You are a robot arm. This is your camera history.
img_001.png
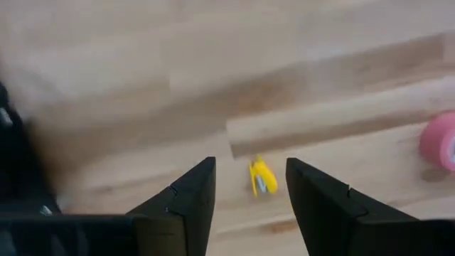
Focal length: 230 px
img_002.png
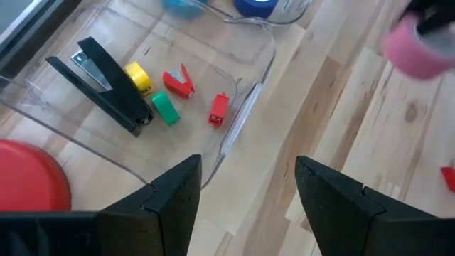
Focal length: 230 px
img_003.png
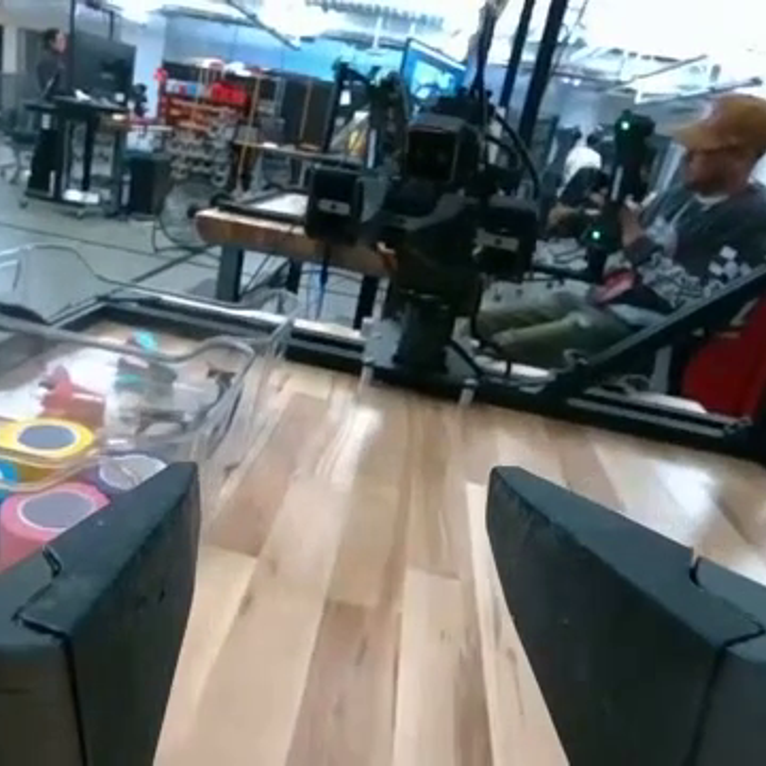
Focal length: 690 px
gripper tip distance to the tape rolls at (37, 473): 0.35 m
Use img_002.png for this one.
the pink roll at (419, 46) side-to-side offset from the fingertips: right: 0.15 m
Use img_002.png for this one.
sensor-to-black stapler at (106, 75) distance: 0.25 m
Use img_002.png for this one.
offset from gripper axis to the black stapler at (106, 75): left: 0.15 m and up: 0.03 m
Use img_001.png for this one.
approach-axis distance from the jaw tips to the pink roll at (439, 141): 0.13 m
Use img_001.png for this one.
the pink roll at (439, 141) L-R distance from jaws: right: 0.21 m
